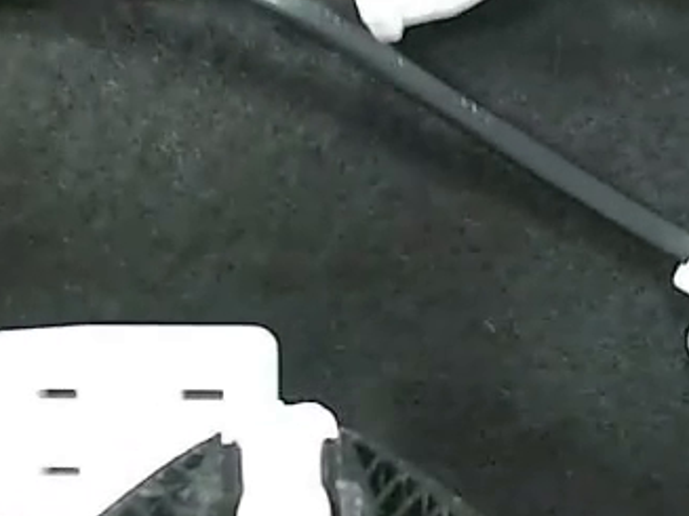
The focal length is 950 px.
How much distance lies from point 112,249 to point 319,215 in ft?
0.11

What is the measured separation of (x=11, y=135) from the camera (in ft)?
0.52

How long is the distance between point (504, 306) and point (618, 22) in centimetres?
4.8

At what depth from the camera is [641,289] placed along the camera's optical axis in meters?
0.15

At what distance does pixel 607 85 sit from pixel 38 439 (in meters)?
0.10

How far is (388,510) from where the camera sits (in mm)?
116

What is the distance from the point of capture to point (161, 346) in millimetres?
147

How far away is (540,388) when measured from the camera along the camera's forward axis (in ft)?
0.51

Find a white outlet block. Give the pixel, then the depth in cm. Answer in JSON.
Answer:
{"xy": [85, 422], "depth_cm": 14.6}

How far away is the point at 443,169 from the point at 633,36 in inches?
1.40

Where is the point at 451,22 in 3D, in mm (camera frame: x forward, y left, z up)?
(155, -17, 37)

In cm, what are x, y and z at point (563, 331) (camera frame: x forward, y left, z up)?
(15.4, -3.5, -1.2)

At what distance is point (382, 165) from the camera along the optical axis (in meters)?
0.15

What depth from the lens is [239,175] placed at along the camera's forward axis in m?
0.16

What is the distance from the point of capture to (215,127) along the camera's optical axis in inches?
6.18
